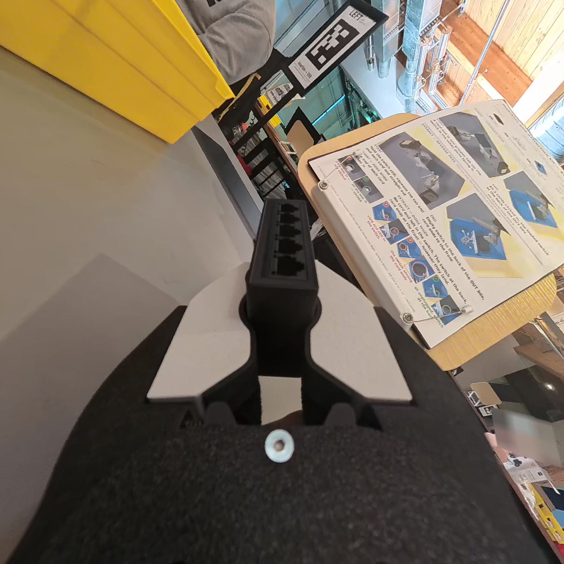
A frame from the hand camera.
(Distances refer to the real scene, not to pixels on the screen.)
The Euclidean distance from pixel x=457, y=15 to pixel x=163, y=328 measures 5.30 metres.
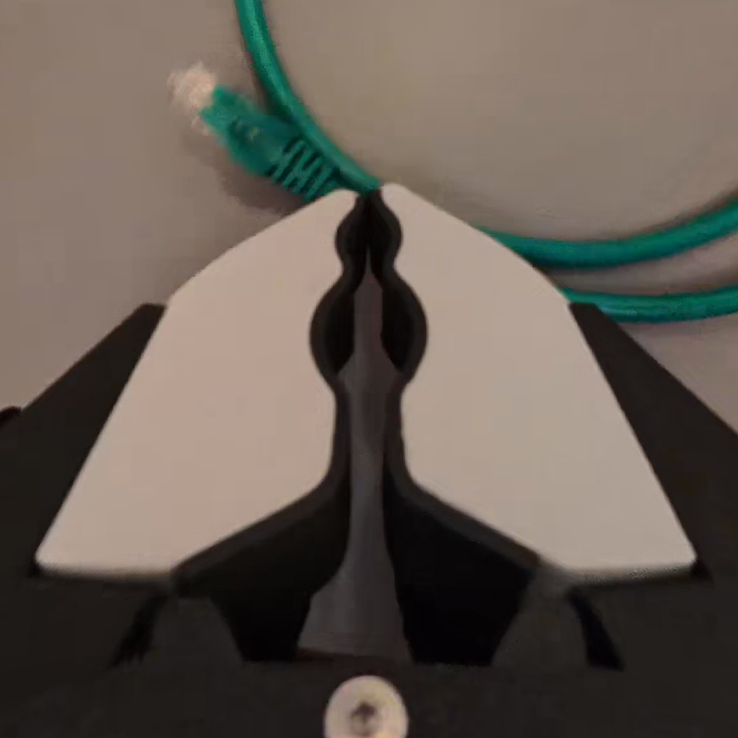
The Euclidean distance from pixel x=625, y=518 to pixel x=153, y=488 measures 0.05 metres.
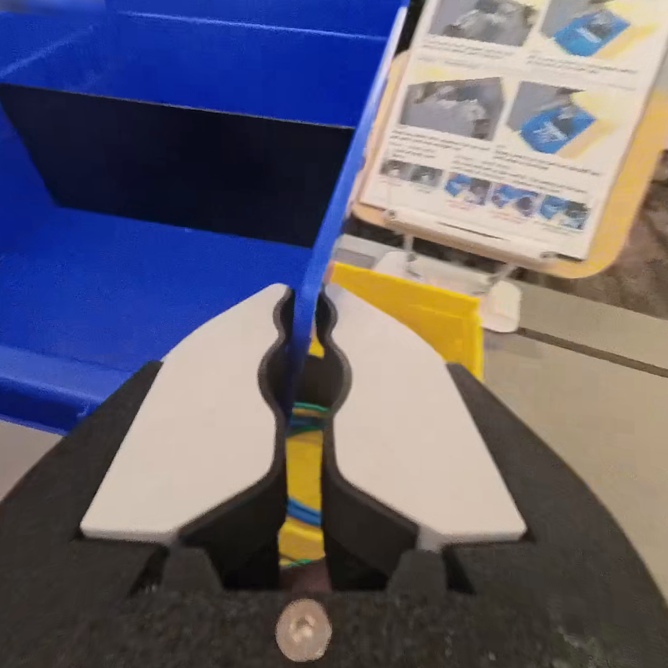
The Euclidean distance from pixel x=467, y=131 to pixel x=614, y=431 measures 0.39 metres.
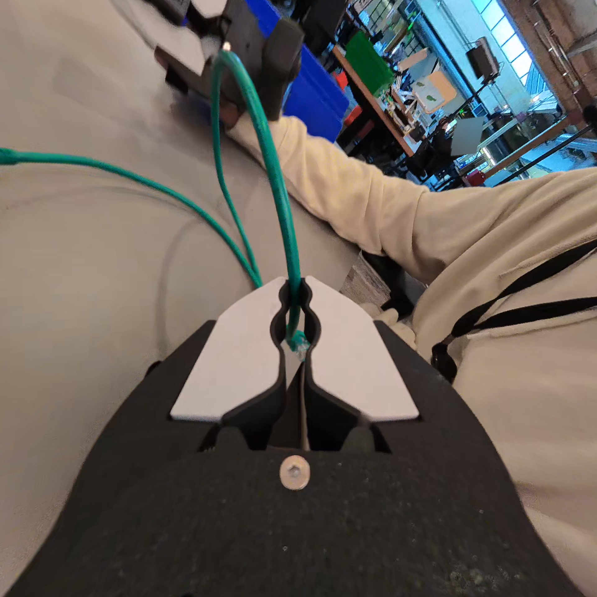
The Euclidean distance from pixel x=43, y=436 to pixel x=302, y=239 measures 0.32 metres.
